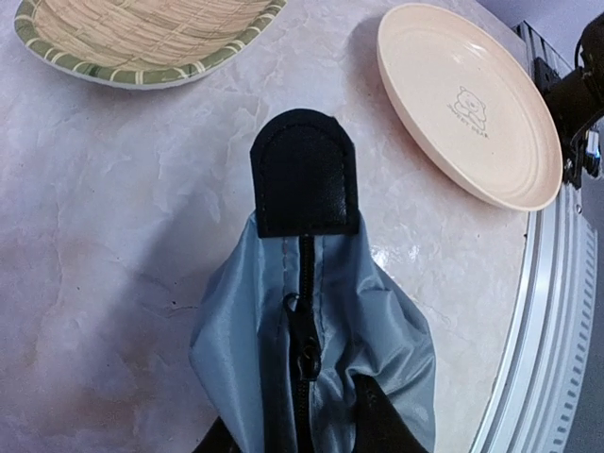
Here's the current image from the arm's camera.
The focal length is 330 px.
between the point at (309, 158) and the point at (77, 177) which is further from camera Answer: the point at (77, 177)
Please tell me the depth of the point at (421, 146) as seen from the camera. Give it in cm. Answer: 19.7 cm
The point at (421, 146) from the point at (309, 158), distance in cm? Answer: 12.8 cm
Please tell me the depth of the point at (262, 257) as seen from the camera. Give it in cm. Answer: 9.7 cm
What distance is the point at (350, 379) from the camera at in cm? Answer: 8.1 cm
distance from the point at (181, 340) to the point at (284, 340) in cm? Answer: 7.6 cm
